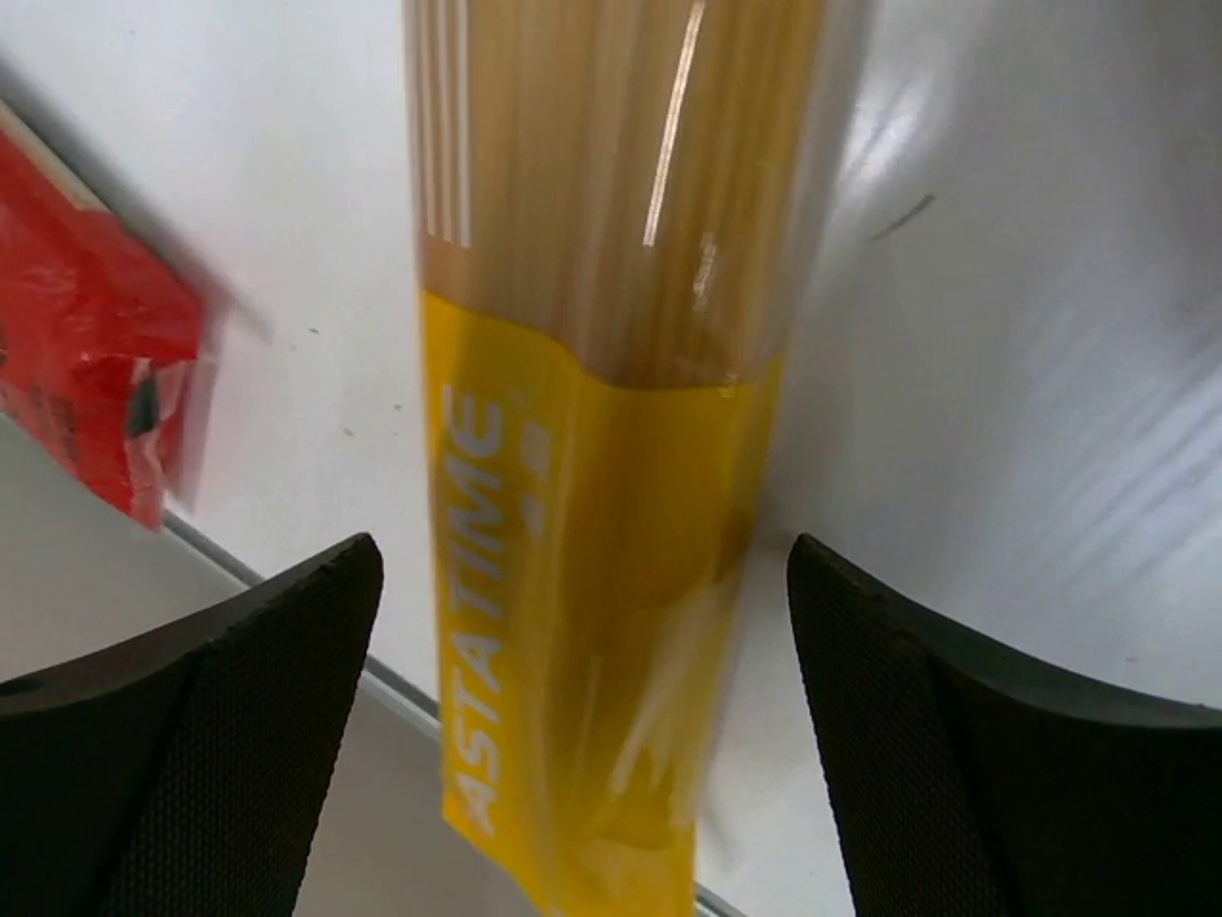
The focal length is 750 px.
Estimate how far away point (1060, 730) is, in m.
0.06
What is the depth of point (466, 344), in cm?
12.8
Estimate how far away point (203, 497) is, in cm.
22.5
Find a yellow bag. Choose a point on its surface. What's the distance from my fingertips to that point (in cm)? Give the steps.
Where the fingertips would meet: at (580, 549), depth: about 14.9 cm
Yellow bag: at (592, 631), depth: about 13.6 cm
Forward = object depth - fingertip depth = 13.6 - 14.9 = -1.3 cm
Right of the fingertips: about 0.3 cm
Down from the fingertips: about 1.3 cm
Straight-line distance = sqrt(forward^2 + right^2 + down^2) = sqrt((-1.3)^2 + 0.3^2 + 1.3^2) = 1.9 cm
